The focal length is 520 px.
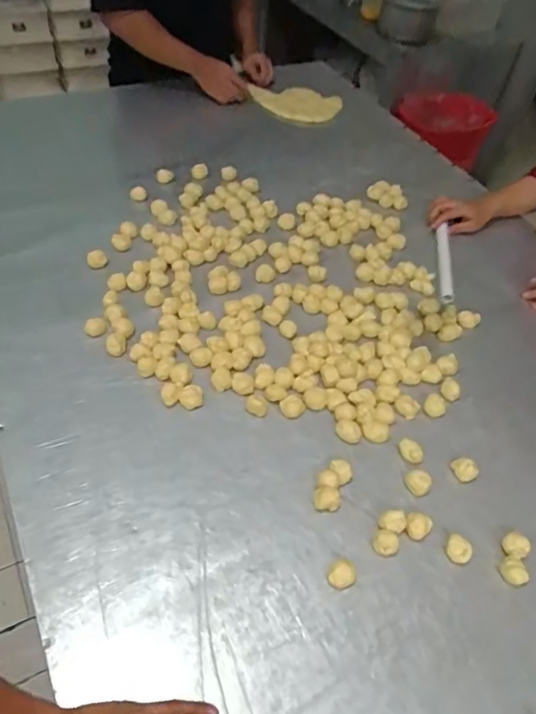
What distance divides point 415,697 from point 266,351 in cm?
47.8

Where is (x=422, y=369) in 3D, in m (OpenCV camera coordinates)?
(0.243, 0.019, 0.823)

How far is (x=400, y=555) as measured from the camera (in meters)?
0.636

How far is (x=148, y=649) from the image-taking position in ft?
1.828

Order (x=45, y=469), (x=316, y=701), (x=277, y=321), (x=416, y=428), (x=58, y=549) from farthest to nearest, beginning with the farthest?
(x=277, y=321) → (x=416, y=428) → (x=45, y=469) → (x=58, y=549) → (x=316, y=701)

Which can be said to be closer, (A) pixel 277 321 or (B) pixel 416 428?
(B) pixel 416 428

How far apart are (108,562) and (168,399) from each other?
0.230 meters

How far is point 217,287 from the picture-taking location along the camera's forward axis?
0.899 m

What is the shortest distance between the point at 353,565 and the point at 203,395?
30.7 centimetres

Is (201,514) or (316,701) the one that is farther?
(201,514)

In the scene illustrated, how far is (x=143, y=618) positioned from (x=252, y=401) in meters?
0.309

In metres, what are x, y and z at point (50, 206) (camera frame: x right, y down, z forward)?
(-0.434, -0.300, 1.044)

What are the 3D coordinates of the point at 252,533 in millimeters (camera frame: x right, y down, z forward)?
(-18, 216, 641)

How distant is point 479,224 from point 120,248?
0.718 m

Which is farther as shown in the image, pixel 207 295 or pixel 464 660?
pixel 207 295

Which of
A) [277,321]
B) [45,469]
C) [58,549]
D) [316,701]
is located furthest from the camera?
[277,321]

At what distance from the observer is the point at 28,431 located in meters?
0.702

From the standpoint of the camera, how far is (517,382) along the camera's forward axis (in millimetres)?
824

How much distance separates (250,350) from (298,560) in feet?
1.057

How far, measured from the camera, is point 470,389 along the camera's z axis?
810 mm

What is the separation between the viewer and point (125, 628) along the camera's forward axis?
1.856 feet

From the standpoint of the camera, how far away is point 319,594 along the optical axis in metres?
0.604

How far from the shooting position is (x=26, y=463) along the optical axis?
672 millimetres
